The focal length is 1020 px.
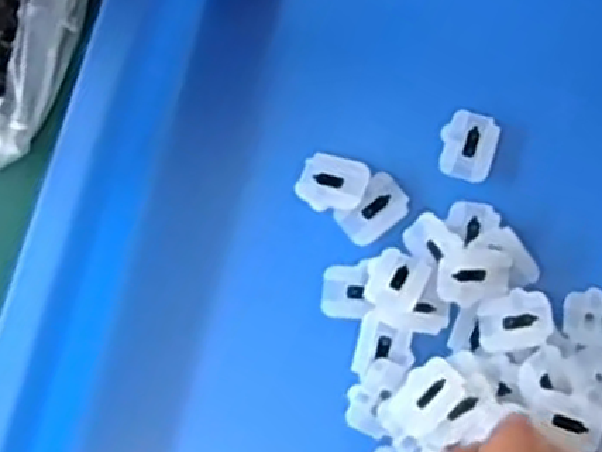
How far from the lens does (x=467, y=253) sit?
29.7 cm

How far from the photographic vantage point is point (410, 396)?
11.38 inches

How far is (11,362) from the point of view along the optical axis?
1.041 feet

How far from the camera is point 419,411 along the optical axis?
0.941 feet

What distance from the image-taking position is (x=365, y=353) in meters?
0.307

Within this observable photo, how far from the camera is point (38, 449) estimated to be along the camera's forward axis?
31.4cm

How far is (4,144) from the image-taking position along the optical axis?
312 mm

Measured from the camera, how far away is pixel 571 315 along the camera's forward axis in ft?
0.976

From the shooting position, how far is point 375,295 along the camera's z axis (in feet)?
0.984

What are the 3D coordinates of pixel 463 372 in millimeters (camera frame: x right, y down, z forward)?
(46, 41, 288)
